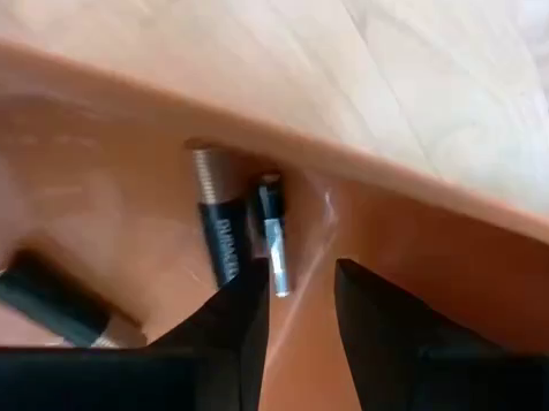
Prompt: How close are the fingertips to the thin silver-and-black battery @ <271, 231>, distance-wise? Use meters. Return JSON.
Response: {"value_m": 0.03}

